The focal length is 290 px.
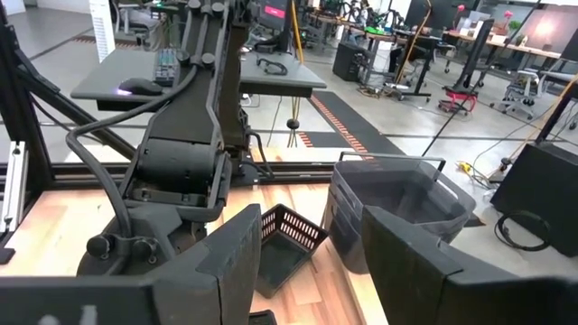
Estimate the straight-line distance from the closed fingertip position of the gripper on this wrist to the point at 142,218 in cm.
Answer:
14.1

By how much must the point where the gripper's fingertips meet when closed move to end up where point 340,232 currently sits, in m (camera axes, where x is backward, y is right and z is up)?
(-0.349, 0.075, -0.088)

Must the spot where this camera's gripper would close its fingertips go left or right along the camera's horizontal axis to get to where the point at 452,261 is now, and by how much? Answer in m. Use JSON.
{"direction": "right", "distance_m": 0.026}

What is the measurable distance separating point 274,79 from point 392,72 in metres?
4.04

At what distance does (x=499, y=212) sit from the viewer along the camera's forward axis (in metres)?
2.16

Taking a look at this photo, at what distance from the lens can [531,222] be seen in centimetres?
196.0

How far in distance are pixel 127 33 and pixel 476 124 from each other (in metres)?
4.67

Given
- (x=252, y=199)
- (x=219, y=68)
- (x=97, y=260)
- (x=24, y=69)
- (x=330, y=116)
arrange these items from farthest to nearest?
1. (x=330, y=116)
2. (x=252, y=199)
3. (x=24, y=69)
4. (x=219, y=68)
5. (x=97, y=260)

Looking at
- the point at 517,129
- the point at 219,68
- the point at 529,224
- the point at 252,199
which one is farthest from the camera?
the point at 517,129

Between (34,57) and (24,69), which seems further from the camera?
(34,57)

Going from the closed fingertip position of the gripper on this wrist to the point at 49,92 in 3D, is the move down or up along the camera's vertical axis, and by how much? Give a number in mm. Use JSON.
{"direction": "up", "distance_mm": 138}

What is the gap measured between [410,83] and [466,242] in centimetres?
318.0

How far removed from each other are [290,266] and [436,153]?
2.89 meters

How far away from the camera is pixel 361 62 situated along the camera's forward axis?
4604 millimetres

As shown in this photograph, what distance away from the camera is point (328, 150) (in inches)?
34.01

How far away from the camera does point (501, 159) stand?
9.074 feet

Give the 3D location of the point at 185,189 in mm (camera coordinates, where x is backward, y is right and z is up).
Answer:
(-247, -85, -21)

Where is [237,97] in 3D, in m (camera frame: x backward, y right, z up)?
(-0.509, -0.085, 0.118)

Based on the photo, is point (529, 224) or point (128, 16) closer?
point (529, 224)

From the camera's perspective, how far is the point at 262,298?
43.8cm

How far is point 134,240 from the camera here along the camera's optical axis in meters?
0.19

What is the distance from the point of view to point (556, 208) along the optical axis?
70.99 inches

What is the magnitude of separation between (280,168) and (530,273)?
1824 mm

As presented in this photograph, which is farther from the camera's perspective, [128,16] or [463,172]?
[128,16]

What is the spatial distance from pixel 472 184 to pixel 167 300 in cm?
294.0

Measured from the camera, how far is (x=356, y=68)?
4646 millimetres

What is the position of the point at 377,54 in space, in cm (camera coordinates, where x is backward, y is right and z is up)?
(-458.5, 142.8, 173.6)
